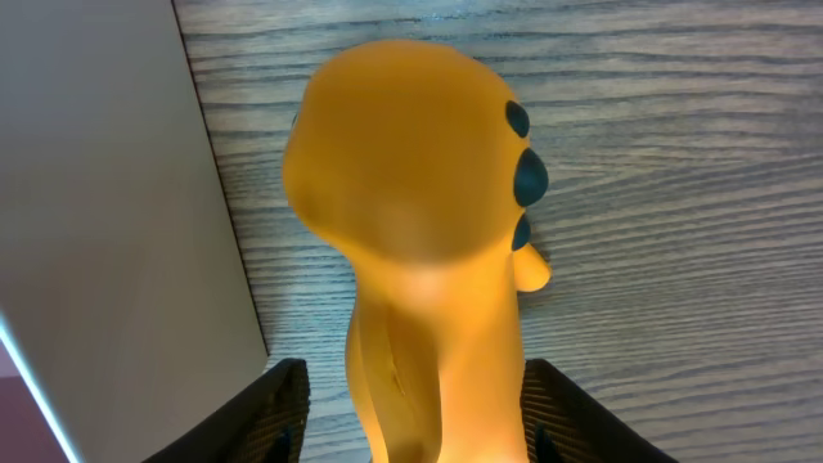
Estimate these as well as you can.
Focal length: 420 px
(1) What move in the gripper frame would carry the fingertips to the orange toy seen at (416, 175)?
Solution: 0.2cm right, then 4.4cm up, then 1.6cm forward
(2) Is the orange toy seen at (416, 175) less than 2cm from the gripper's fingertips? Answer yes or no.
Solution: no
